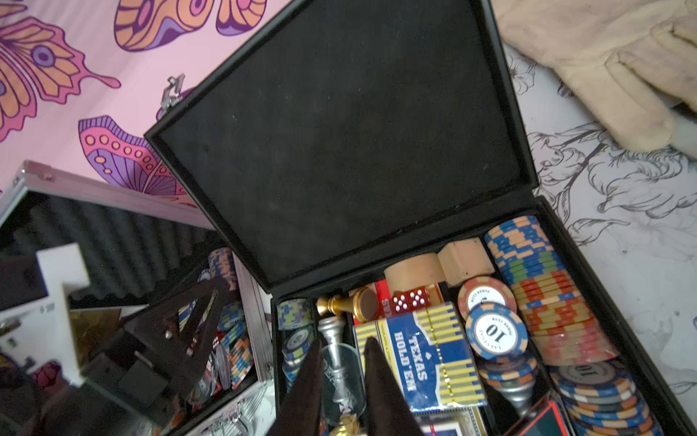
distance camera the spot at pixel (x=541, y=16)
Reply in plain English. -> From the lens, the spot at pixel (x=541, y=16) is about 26.2 cm away.
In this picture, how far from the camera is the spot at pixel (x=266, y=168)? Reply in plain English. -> The distance from the camera to the spot at pixel (x=266, y=168) is 24.2 cm.
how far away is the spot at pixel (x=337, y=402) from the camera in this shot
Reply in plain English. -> The z-distance from the camera to the spot at pixel (x=337, y=402) is 22.3 cm.
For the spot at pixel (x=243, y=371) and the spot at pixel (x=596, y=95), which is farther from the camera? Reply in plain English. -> Of the spot at pixel (x=243, y=371) and the spot at pixel (x=596, y=95), the more remote from the camera is the spot at pixel (x=243, y=371).
